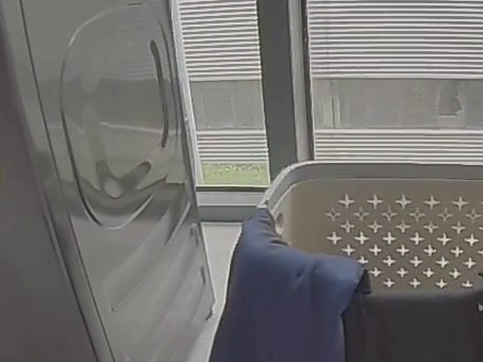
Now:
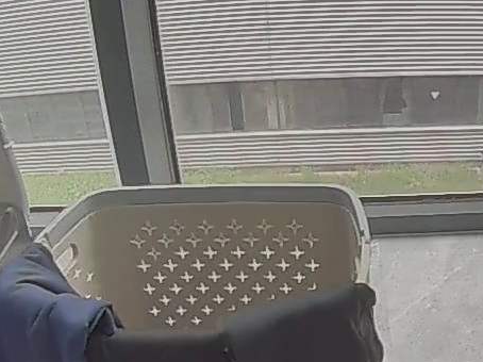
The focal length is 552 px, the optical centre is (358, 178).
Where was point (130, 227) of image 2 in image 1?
[329, 199]
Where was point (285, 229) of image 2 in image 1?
[479, 206]
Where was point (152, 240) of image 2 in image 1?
[348, 213]
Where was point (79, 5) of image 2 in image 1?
out of view
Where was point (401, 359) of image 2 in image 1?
out of view
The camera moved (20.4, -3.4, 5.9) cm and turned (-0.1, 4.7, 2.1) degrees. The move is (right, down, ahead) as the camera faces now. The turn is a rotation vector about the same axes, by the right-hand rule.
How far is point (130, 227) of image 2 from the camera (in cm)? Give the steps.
Match in image 1: (329, 199)
Lens distortion: too large to triangulate
Depth ≈ 71.7 cm
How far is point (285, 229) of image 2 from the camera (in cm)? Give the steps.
Match in image 1: (479, 206)
Lens distortion: small
Corrected for the turn = (479, 206) rotated by (0.1, -4.7, -2.1) degrees = (433, 201)
Disparity in x = 433 − 285 = 148 px
Pixels from centre = 433 − 358 = 75 px
Depth = (focal length × move right − pixels from centre × move ahead) / disparity = (552 × 20.4 − 75 × 5.9) / 148 = (11260.8 − 442.5) / 148 = 10818.3 / 148 = 73.1 cm
